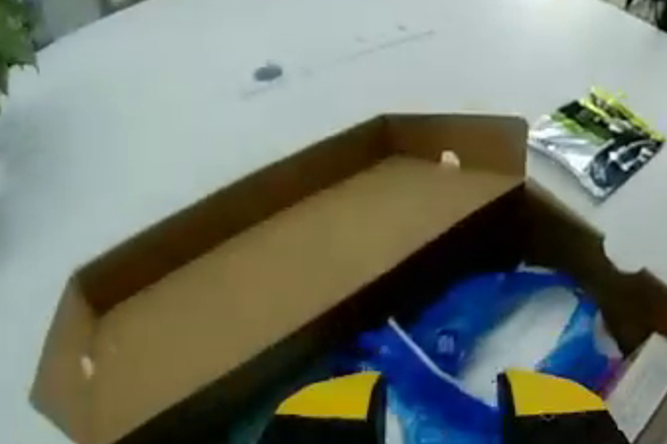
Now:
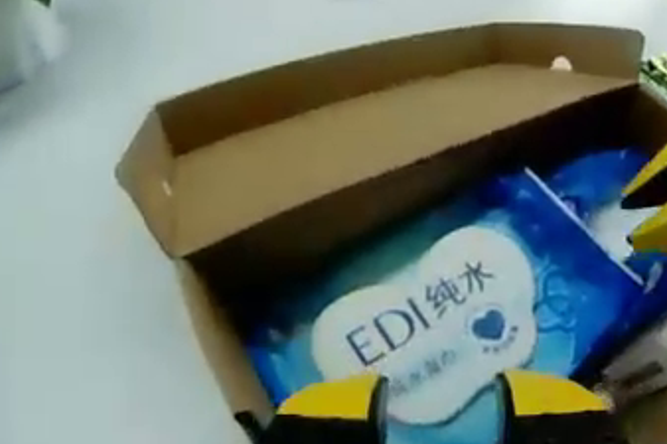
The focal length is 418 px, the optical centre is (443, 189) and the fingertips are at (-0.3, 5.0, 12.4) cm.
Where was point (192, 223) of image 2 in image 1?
[107, 414]
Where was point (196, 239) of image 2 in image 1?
[111, 433]
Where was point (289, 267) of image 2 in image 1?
[203, 420]
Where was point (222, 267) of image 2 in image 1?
out of view
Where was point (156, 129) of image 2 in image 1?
[72, 302]
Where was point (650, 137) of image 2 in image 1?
[546, 237]
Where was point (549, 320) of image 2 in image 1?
out of view
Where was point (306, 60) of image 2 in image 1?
[199, 202]
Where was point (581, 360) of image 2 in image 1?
out of view
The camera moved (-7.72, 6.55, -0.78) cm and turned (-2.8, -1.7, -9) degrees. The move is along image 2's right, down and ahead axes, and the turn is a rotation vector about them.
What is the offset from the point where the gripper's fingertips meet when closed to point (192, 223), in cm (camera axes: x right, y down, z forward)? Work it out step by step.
Same point in image 1: (107, 414)
Lens distortion: too large to triangulate
Estimated depth ≈ 15.0 cm
Right of the camera ≈ -10.4 cm
Down from the camera ≈ 1.4 cm
From the fingertips = (right, down, depth) − fingertips = (-10.4, 1.4, 15.0) − (-0.3, 5.0, 12.4) = (-10.1, -3.6, 2.6) cm
Would closing now pinch that exact spot? no
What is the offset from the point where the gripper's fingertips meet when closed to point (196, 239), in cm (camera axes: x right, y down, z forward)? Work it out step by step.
Same point in image 1: (111, 433)
Lens distortion: too large to triangulate
Estimated depth ≈ 13.8 cm
Right of the camera ≈ -9.4 cm
Down from the camera ≈ 1.9 cm
From the fingertips = (right, down, depth) − fingertips = (-9.4, 1.9, 13.8) − (-0.3, 5.0, 12.4) = (-9.1, -3.1, 1.4) cm
Would closing now pinch that exact spot? no
